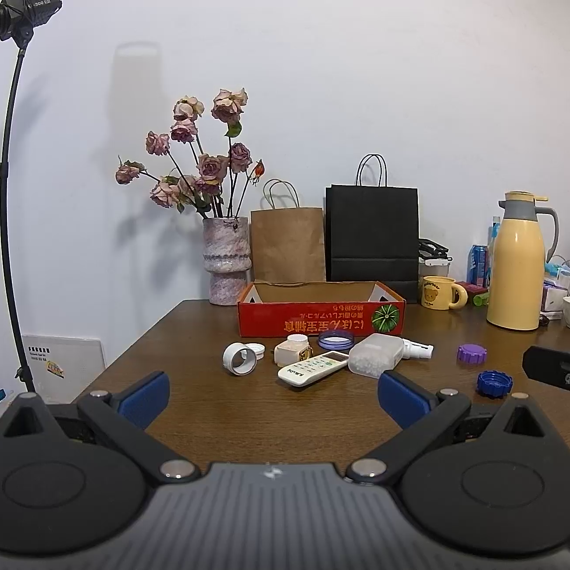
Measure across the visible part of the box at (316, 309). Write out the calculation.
Physical size ≈ 32.6 cm
Opposite edges: (238, 310), (404, 308)
Size in pixels = √((404 - 238)² + (310 - 308)²) = 166 px
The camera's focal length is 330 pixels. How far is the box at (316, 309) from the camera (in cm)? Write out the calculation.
Distance = focal length · physical size / size in pixels = 330 · 32.6 / 166 = 64.8 cm
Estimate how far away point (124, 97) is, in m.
0.870
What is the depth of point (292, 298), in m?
0.846
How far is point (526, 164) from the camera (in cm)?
88.0
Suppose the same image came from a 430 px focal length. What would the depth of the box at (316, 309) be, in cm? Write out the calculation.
Distance = focal length · physical size / size in pixels = 430 · 32.6 / 166 = 84.4 cm
